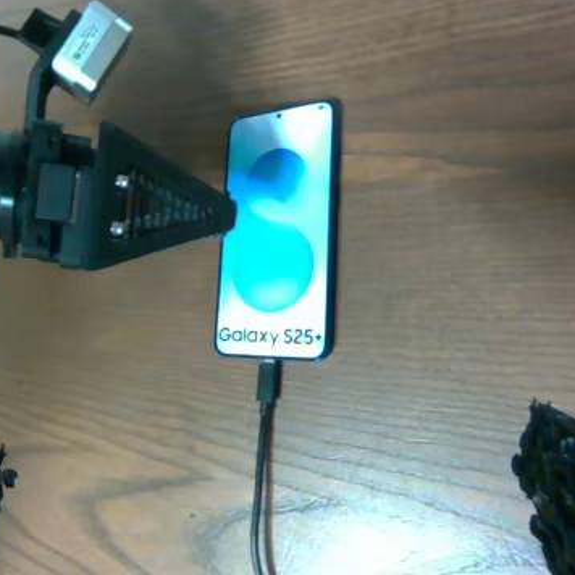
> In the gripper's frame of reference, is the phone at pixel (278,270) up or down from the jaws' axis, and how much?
5.4 centimeters down
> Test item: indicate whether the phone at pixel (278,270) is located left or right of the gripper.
Right
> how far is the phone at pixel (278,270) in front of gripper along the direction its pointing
21.9 centimeters
